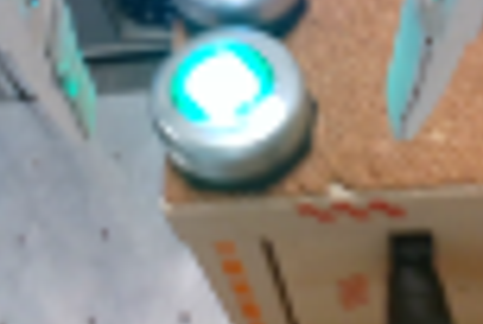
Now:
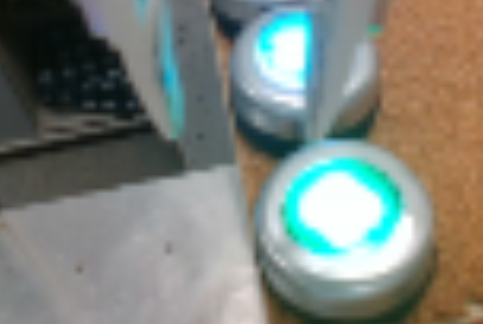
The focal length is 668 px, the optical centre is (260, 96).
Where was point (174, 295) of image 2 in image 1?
hidden
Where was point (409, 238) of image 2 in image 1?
[271, 116]
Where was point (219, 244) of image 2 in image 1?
hidden
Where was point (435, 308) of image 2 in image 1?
[299, 182]
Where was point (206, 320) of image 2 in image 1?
hidden
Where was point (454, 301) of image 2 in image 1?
[318, 179]
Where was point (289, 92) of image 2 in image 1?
out of view
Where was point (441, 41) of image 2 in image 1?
out of view
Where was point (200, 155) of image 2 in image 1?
hidden
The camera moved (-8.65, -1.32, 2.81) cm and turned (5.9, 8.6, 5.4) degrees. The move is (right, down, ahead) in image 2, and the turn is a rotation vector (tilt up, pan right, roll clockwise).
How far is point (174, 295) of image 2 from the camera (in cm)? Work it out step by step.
In image 1: hidden, so can't triangulate
Depth by eye ≈ 72.6 cm
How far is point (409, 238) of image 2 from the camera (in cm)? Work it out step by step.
In image 1: (271, 116)
Lens distortion: small
Corrected for the turn = (271, 116) rotated by (-5.9, -8.6, -5.4) degrees = (175, 189)
Shift in x = 175 - 409 = -234 px
Pixels from centre = 175 - 260 = -85 px
Depth = (focal length * move right - pixels from centre * move ahead) / shift = (668 * (-8.65) - (-85) * 2.81) / (-234) = (-5778.2 - (-238.85)) / (-234) = -5539.35 / (-234) = 23.7 cm
